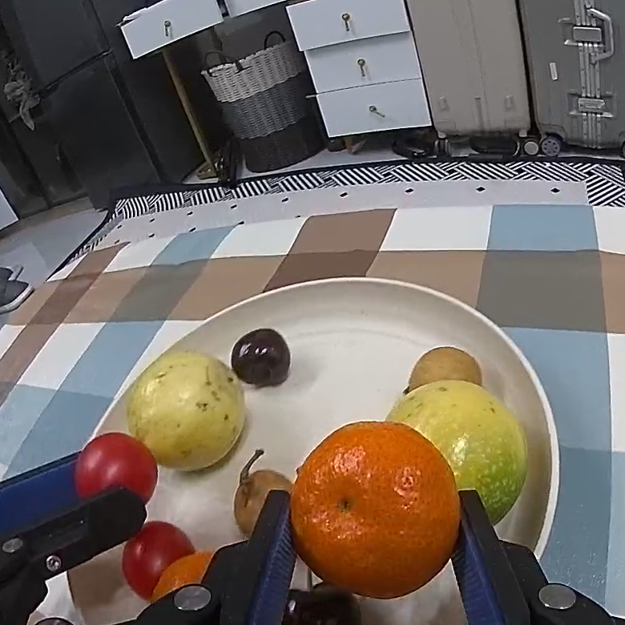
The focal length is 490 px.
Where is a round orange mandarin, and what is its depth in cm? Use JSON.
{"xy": [375, 509], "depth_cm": 9.9}
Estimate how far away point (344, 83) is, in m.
1.283
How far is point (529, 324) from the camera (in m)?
0.223
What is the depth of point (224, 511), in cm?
19.0
